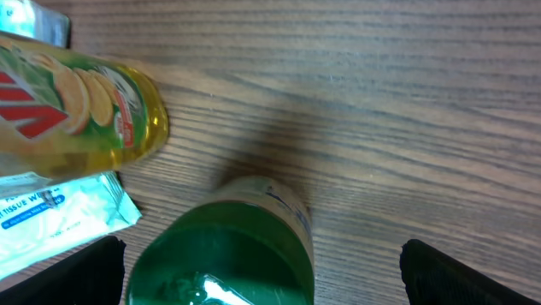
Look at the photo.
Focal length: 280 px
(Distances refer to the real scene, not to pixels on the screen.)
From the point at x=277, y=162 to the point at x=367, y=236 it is seven centimetres.
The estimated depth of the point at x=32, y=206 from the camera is sixteen centimetres.
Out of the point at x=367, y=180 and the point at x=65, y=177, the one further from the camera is the point at x=367, y=180.
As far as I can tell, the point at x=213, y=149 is seventeen centimetres from the camera.
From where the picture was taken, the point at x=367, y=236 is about seventeen centimetres away.
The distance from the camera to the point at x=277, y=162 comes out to seventeen centimetres.
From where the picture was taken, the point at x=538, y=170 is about fifteen centimetres away.
